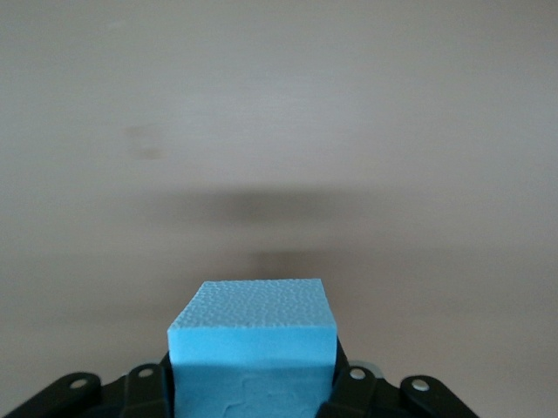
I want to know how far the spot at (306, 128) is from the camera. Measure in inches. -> Approx. 11.4 in
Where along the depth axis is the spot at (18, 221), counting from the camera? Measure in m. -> Approx. 0.293 m
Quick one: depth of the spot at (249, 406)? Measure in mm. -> Approx. 126 mm
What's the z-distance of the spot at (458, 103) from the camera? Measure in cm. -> Approx. 29.0 cm
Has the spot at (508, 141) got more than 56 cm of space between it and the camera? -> No
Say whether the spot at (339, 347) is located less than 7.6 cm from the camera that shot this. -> No
